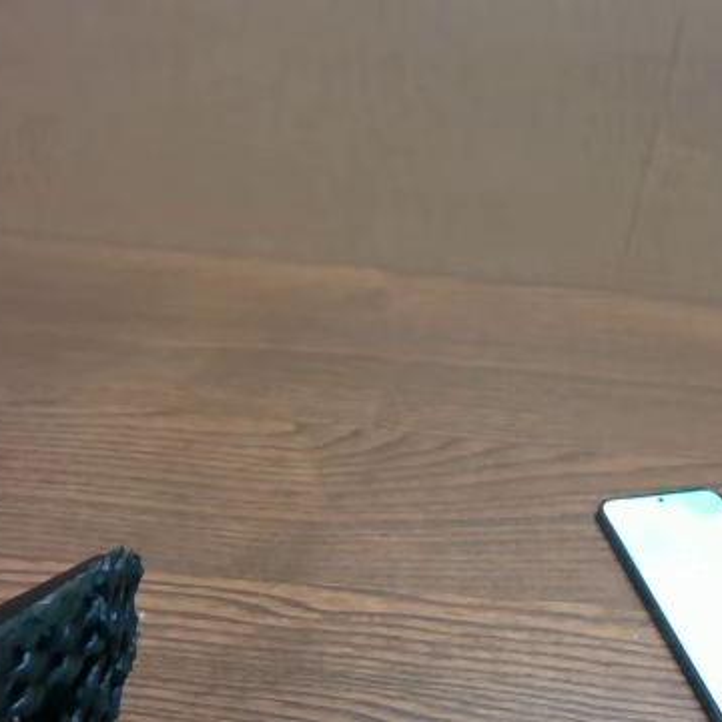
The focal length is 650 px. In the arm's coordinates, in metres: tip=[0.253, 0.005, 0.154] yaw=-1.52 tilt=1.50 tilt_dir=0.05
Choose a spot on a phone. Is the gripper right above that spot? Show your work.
Phone: at (688, 550)
Where the gripper would land: below the picture
Gap right in the picture ≈ 0.137 m
Gap up in the picture ≈ 0.172 m
Picture right, in the arm's axes = (cos(yaw), sin(yaw)) = (cos(-1.52), sin(-1.52)) = (0.051, -0.999)
Picture up, in the arm's axes = (-sin(yaw), cos(yaw)) = (0.999, 0.051)
Move = gap right × picture right + gap up × picture up = 0.137 × (0.051, -0.999) + 0.172 × (0.999, 0.051) = (0.179, -0.128) m
New position = tip + move = (0.253, 0.005) + (0.179, -0.128) = (0.432, -0.123) m
Distance to move = √(0.179² + (-0.128)²) = 0.220 m
Lined up (within 0.02 m)? 0.220 ≥ 0.02, so no
